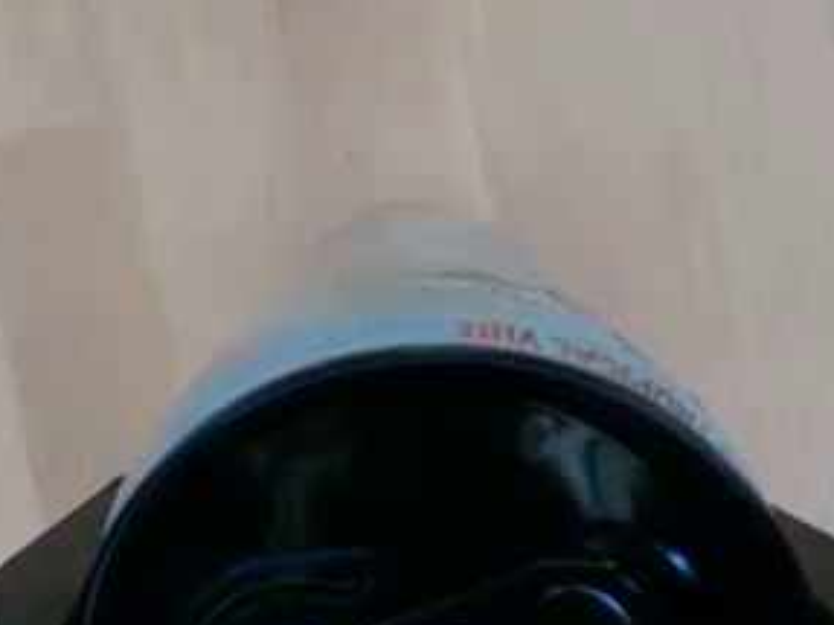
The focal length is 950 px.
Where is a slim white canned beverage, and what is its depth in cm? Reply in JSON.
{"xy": [451, 600], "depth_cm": 7.0}
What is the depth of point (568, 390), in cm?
6.8
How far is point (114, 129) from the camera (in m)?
0.27
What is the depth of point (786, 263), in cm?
24.6
